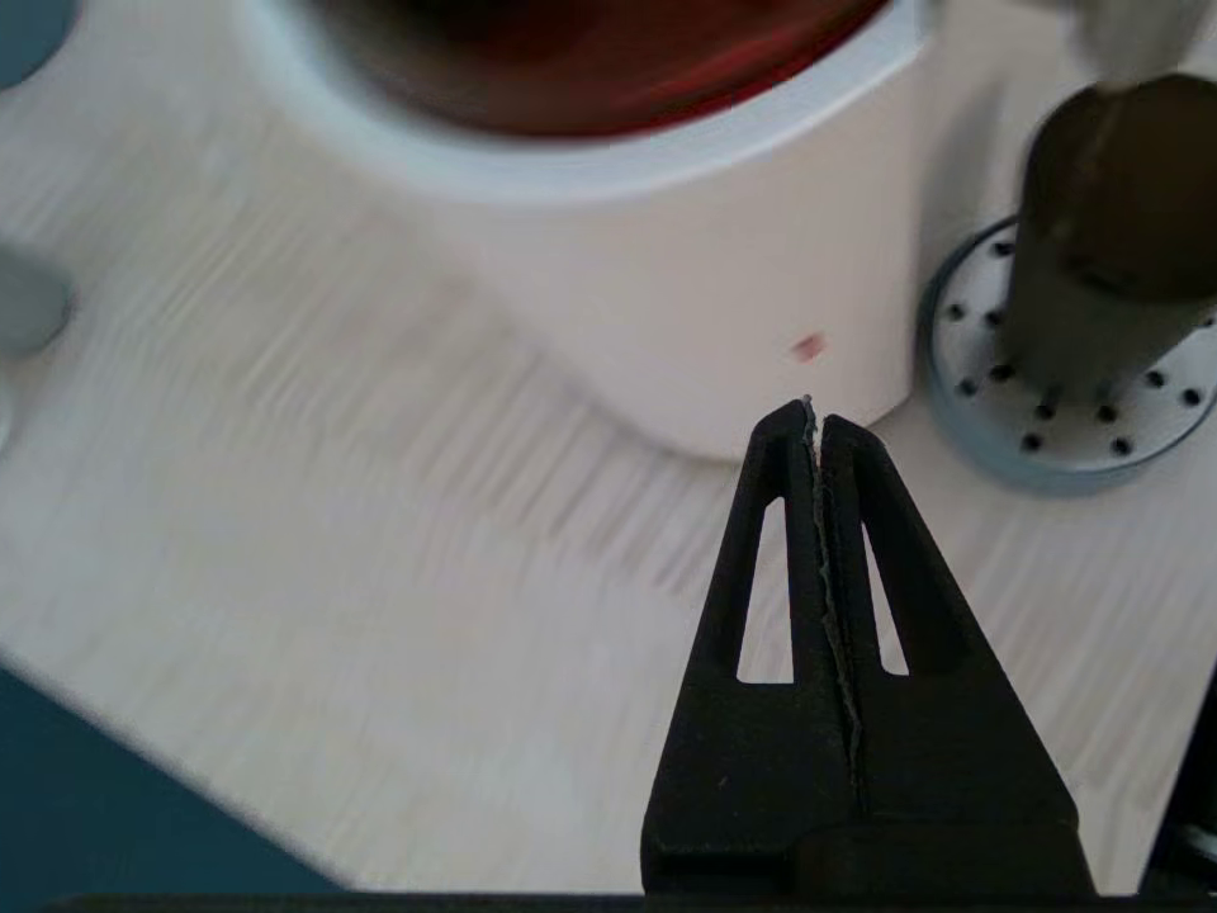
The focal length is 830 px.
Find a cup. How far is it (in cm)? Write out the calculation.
Pixel: (1137, 241)
Edges: (1127, 379), (1183, 74)
Size in pixels = √((1183 - 1127)² + (379 - 74)²) = 310 px
Actual size ≈ 10.0 cm
Depth = focal length · actual size / size in pixels = 830 · 10.0 / 310 = 26.8 cm
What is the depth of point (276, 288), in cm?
49.4
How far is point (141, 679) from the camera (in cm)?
43.7
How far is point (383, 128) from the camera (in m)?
0.195
